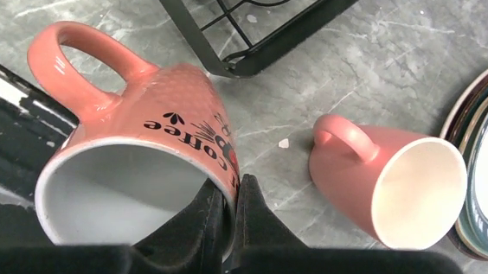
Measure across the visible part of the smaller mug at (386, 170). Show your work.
Actual size ≈ 7.6 cm
Endpoints: (372, 236), (396, 129)
Size in pixels = sqrt((396 - 372)^2 + (236 - 129)^2) = 110 px
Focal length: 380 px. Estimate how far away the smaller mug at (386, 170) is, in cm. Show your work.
Distance from the camera = focal length * actual size / size in pixels = 380 * 7.6 / 110 = 26.3 cm
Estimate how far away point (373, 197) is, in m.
0.241
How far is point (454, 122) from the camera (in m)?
0.349
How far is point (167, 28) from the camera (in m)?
0.271
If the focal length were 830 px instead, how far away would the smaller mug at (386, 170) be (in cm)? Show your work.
Distance from the camera = focal length * actual size / size in pixels = 830 * 7.6 / 110 = 57.3 cm
